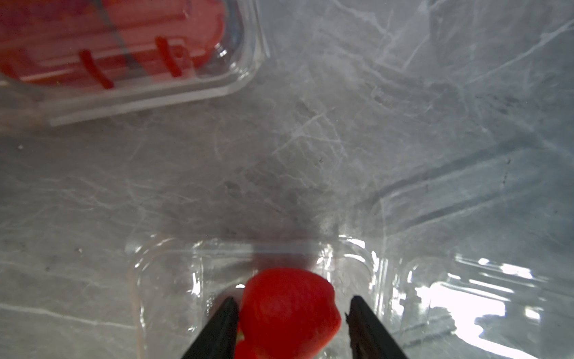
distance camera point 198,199 roughly 11.7 centimetres
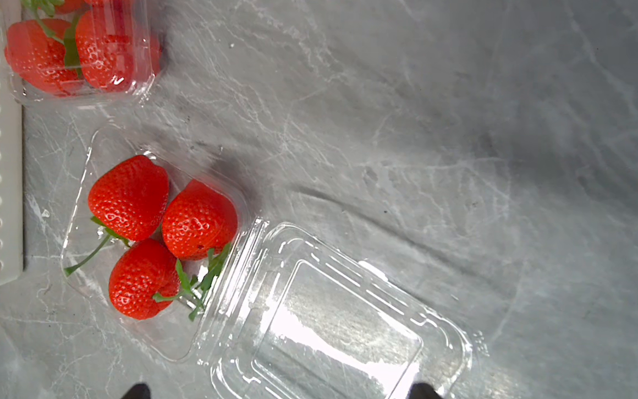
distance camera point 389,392 roughly 19.7 centimetres
